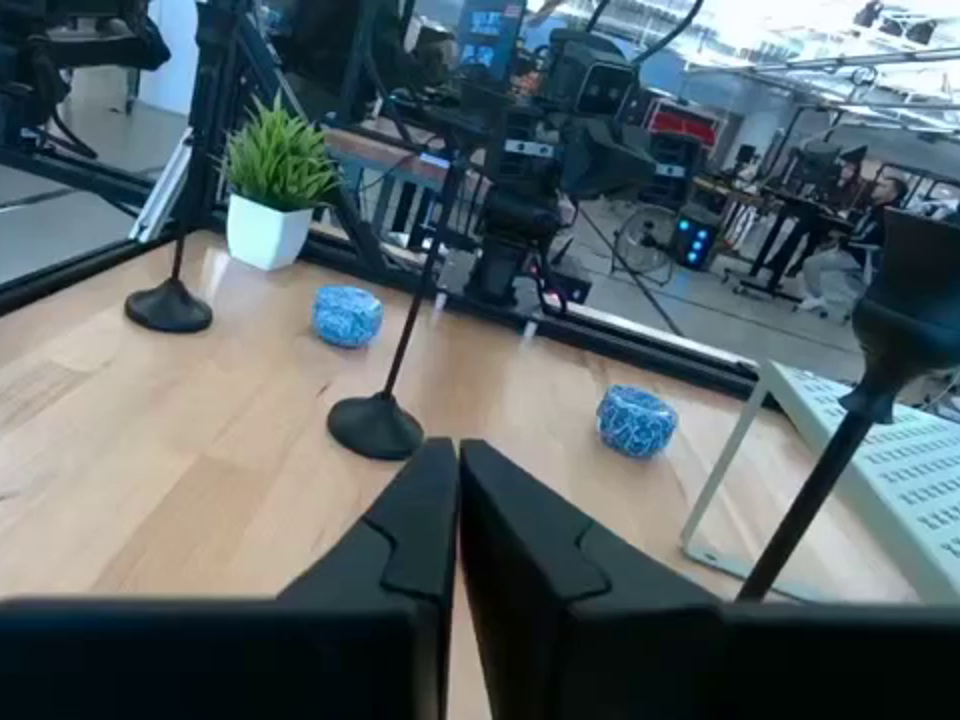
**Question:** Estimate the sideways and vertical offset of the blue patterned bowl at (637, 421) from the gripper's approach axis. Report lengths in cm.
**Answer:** 17.7 centimeters right, 17.6 centimeters down.

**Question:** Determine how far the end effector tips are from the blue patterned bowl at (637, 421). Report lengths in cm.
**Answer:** About 44.7 centimeters.

